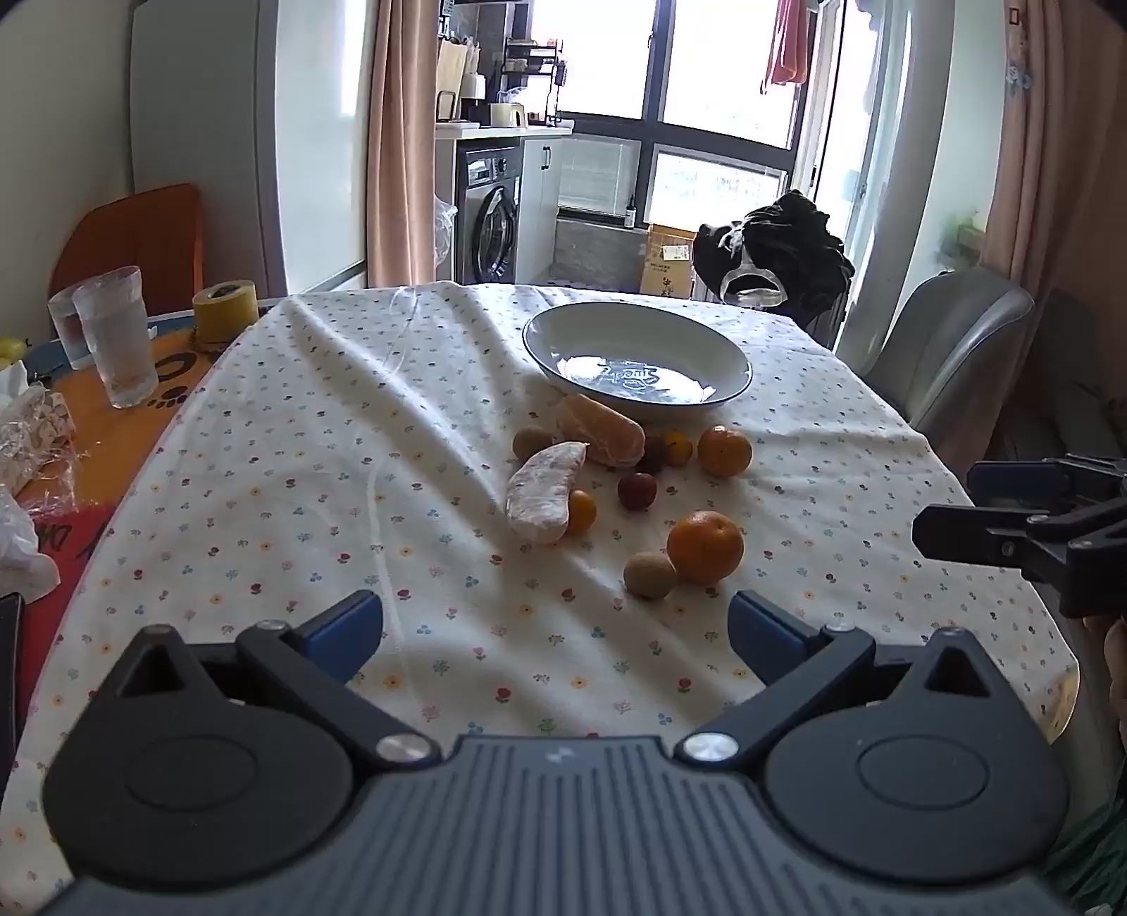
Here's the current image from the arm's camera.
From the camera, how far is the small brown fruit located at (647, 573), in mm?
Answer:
274 mm
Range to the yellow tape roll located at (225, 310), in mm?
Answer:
480 mm
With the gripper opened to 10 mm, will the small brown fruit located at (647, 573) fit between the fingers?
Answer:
nope
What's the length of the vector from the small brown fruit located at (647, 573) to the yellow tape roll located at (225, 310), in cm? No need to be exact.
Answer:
52 cm
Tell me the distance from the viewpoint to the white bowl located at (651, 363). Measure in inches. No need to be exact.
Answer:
20 in
